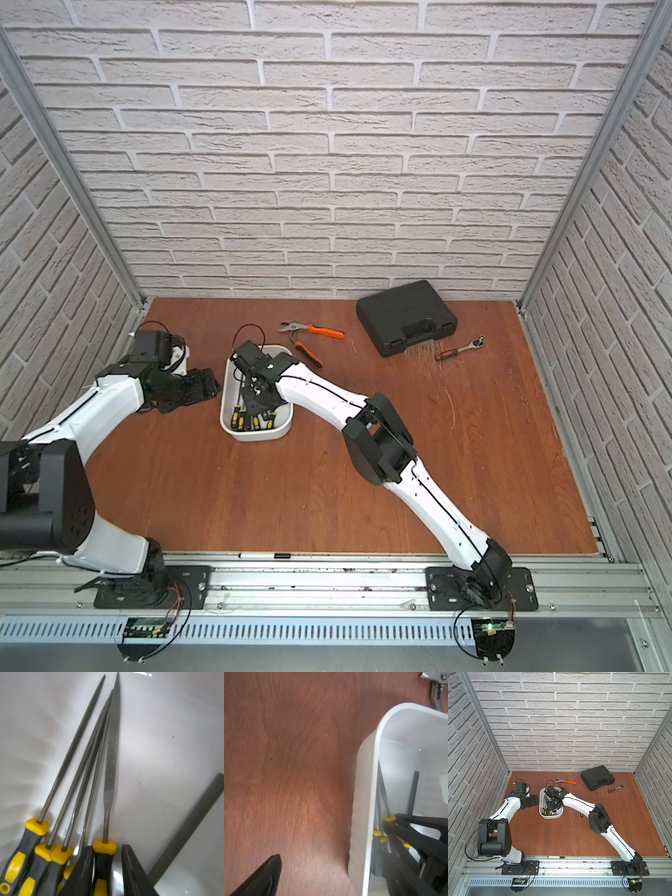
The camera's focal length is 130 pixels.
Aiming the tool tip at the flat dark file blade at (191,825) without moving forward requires 5.6 cm to the right and 2.4 cm up.
